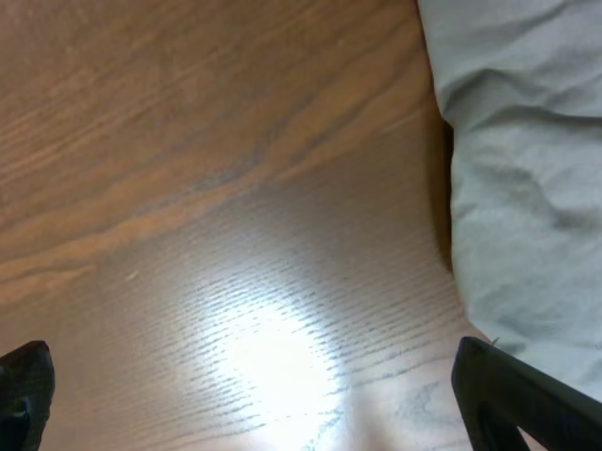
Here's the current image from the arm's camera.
Looking at the gripper, is the pale garment seen at (561, 226) off to its left or its right? Tell me briefly. Looks like right.
Along the line the hand is pointing, how far ahead of the fingertips does the pale garment seen at (561, 226) lie in centimetres? No need to be exact. Tell me briefly. Approx. 13 cm.
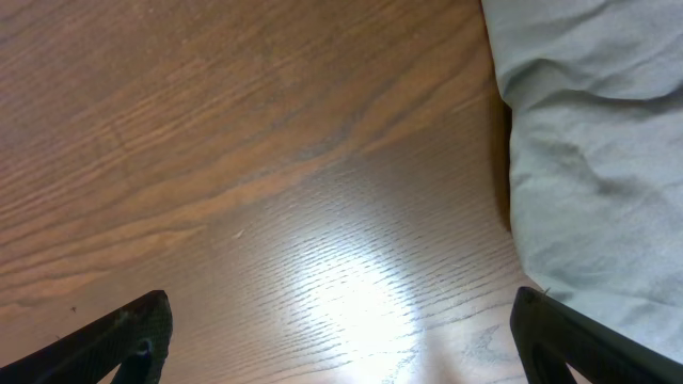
Looking at the gripper, is the pale garment seen at (598, 213) off to its left or its right? Tell me briefly. Looks like right.
Along the line the hand is pointing, how far ahead of the fingertips does the pale garment seen at (598, 213) lie in centimetres? No need to be exact. Tell me briefly. Approx. 13 cm.
